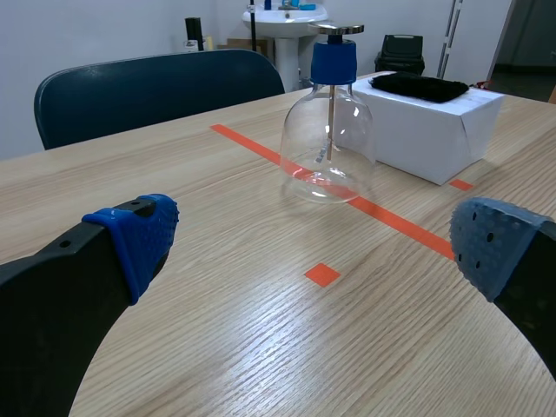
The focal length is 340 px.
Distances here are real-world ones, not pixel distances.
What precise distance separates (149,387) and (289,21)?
2262 millimetres

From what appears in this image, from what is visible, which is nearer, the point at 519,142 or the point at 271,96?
the point at 519,142

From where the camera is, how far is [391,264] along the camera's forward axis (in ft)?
0.882

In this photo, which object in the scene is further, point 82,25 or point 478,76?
point 478,76

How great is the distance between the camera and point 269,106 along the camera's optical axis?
0.585 metres

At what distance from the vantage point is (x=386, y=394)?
0.186 meters

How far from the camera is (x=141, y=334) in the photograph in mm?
219

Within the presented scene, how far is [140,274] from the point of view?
0.093 meters

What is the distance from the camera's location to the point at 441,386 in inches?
7.45

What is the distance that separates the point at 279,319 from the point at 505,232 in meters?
0.168

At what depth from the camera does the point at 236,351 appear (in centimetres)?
20.9

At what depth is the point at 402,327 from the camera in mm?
222

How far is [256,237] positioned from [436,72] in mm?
2575

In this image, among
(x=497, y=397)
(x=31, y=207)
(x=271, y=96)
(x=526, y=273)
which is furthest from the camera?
(x=271, y=96)

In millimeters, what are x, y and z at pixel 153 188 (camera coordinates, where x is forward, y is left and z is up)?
(365, 137, 28)

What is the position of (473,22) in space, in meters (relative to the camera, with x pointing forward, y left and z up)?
(2.170, -1.239, 1.238)

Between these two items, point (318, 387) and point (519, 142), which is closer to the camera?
point (318, 387)

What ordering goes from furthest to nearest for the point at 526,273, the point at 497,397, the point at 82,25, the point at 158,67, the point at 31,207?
the point at 82,25 > the point at 158,67 > the point at 31,207 > the point at 497,397 > the point at 526,273

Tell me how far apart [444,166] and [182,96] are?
0.447m

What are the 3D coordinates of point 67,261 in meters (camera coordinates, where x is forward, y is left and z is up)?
(0.068, 0.043, -0.009)

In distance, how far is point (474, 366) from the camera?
199 millimetres

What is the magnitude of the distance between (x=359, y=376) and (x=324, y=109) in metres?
0.210

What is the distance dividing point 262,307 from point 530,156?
398mm
